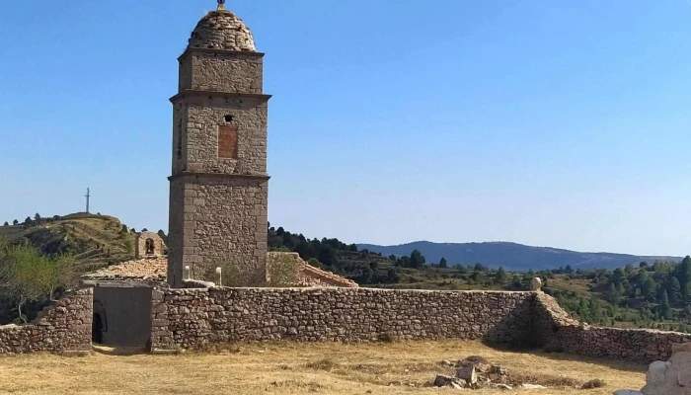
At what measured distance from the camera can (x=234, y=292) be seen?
2011 centimetres

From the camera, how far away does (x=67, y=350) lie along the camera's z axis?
1834cm

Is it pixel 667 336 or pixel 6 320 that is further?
pixel 6 320

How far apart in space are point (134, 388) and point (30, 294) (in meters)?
35.0

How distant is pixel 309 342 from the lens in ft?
67.4

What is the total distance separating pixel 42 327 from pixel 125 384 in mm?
4318

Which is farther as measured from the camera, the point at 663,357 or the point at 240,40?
the point at 240,40

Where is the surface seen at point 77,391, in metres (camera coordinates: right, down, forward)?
(-4.15, 3.01, 13.89)

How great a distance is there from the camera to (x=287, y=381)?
14.8 meters

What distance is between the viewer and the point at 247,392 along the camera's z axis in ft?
45.3

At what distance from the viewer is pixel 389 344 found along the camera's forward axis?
21219mm

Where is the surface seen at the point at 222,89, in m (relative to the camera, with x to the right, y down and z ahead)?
(-3.45, -3.04, 25.19)

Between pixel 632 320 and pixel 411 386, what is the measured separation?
4720cm

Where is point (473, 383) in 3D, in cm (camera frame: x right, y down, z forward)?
(218, 317, 1527)

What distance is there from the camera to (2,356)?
17.5 m

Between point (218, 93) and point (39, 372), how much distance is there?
1127 cm

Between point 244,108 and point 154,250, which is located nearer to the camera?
point 244,108

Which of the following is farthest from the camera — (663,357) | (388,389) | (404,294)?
(404,294)

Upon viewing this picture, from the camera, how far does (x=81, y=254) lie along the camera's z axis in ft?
227

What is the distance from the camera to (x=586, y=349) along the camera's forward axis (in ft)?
68.5

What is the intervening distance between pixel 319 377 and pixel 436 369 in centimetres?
283

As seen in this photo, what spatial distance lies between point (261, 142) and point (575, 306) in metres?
36.3

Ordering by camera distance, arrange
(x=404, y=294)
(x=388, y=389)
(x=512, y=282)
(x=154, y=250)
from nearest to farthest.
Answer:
(x=388, y=389)
(x=404, y=294)
(x=154, y=250)
(x=512, y=282)
